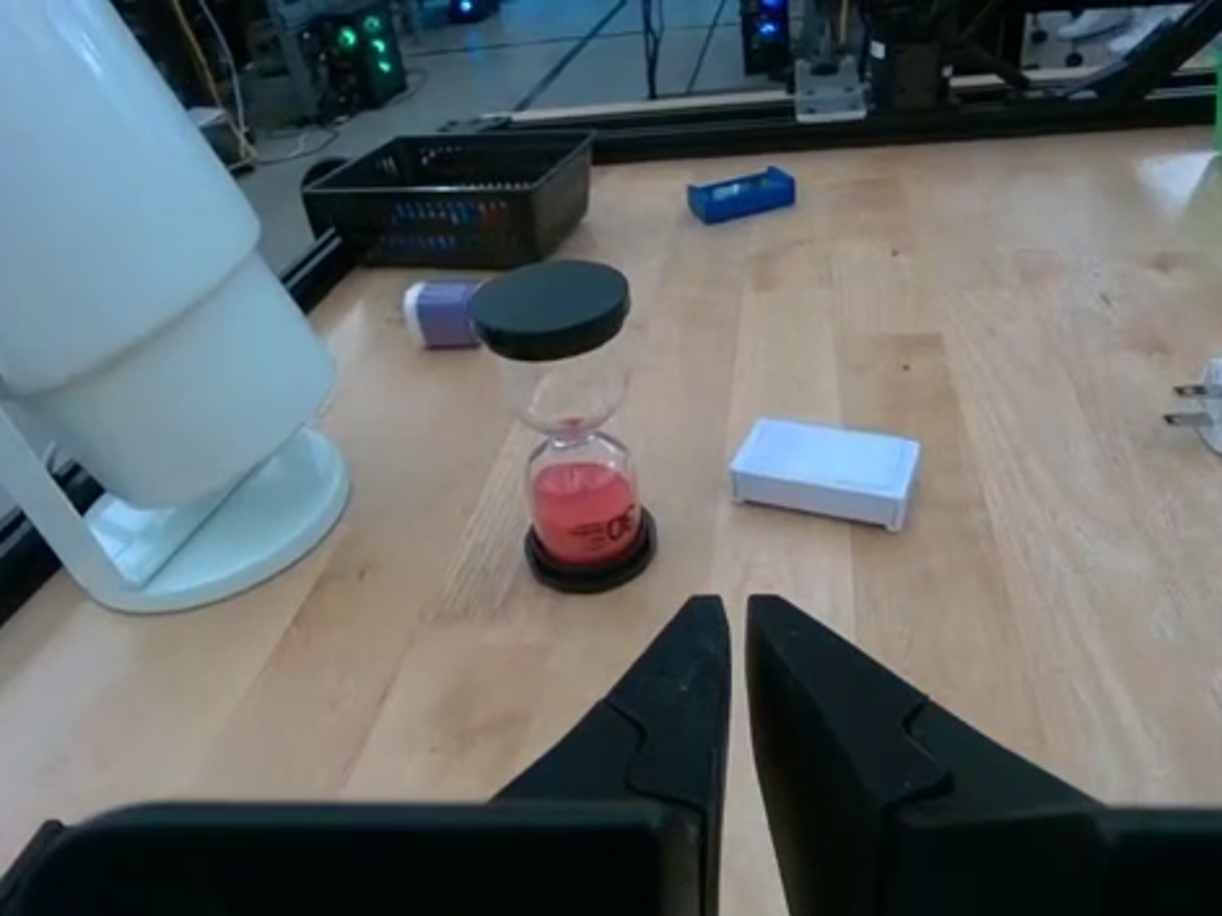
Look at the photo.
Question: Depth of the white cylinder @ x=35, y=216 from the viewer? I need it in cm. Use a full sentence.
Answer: The photo places the white cylinder @ x=35, y=216 at a depth of 21.7 cm.

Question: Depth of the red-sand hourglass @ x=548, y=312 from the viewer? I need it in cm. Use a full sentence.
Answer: The photo places the red-sand hourglass @ x=548, y=312 at a depth of 22.8 cm.

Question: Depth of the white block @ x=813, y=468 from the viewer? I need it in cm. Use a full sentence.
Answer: The photo places the white block @ x=813, y=468 at a depth of 29.2 cm.

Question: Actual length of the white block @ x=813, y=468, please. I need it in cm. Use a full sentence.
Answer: Physically, the white block @ x=813, y=468 is about 6.1 cm in length.

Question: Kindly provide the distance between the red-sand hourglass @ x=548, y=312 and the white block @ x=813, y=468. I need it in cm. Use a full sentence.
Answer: The straight-line distance between the red-sand hourglass @ x=548, y=312 and the white block @ x=813, y=468 is 11.3 cm.

